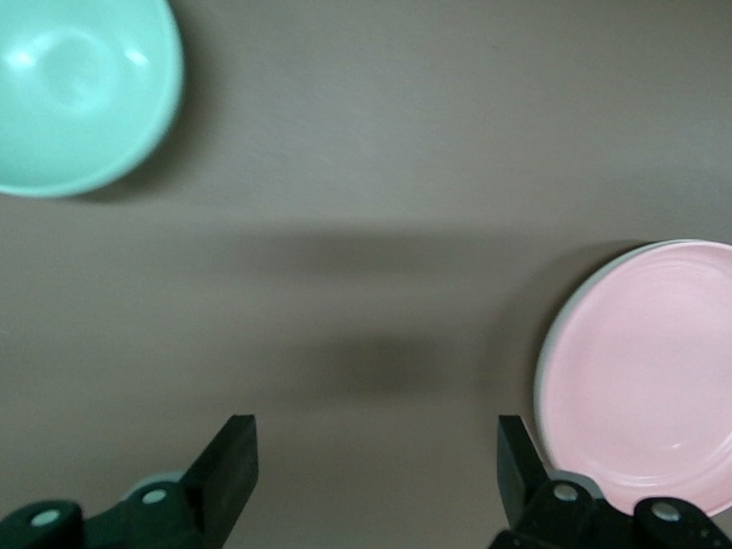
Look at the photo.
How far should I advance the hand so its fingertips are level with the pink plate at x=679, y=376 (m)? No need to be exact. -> 0.19m
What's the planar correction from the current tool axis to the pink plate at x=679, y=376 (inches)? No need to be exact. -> right by 8in, down by 2in
